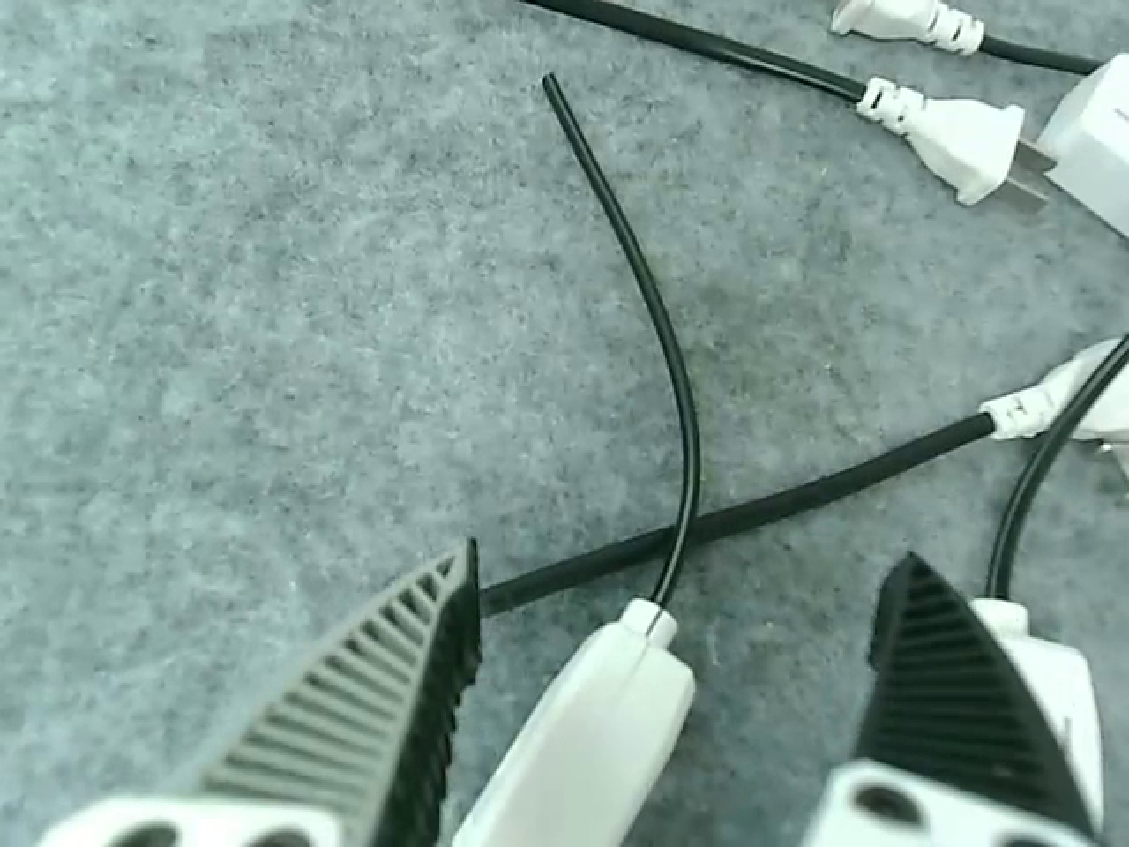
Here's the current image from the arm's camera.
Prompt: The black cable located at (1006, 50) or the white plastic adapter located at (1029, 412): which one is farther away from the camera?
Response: The black cable

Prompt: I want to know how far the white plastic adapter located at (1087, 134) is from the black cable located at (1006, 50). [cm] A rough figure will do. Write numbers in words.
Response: Four centimetres

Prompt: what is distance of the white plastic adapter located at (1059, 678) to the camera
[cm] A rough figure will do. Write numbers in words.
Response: Sixteen centimetres

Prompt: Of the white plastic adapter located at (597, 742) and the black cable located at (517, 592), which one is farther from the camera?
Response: The black cable

